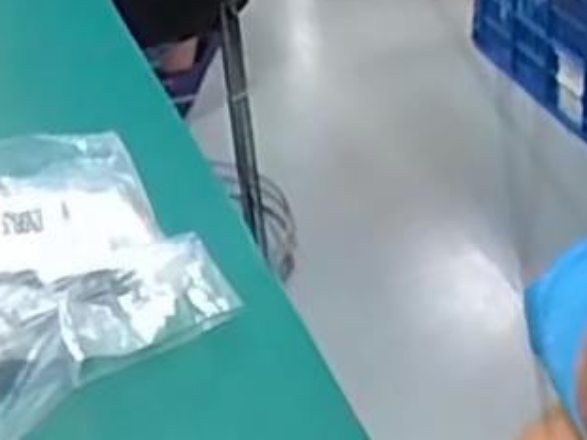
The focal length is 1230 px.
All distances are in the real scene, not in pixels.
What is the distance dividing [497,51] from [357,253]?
46.0cm

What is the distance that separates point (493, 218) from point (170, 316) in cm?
169.2

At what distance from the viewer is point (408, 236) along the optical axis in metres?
2.13

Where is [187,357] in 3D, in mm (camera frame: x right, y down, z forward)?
(-44, 57, 507)

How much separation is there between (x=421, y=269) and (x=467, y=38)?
518mm

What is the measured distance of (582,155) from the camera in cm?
219.7

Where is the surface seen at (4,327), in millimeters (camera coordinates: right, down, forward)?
(-115, 43, 484)

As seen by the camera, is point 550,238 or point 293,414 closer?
point 293,414

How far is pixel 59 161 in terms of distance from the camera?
0.61 meters

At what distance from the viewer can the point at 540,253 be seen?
2116mm

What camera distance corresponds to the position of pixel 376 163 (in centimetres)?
226.9

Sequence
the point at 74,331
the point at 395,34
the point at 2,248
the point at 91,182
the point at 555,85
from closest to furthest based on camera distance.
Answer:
1. the point at 74,331
2. the point at 2,248
3. the point at 91,182
4. the point at 555,85
5. the point at 395,34

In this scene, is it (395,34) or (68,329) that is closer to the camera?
(68,329)

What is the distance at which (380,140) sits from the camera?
2.29 m

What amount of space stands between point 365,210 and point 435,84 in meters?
0.31

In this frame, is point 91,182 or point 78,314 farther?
point 91,182

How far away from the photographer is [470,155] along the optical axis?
7.327 feet

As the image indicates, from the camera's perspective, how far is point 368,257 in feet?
6.82

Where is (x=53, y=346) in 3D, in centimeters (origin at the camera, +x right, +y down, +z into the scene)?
(-9.4, 5.0, 47.4)

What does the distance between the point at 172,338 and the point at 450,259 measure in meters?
1.60

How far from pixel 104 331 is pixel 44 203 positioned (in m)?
0.12

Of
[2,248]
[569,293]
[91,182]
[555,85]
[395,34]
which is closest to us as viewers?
[569,293]

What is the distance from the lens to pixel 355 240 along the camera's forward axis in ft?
6.98
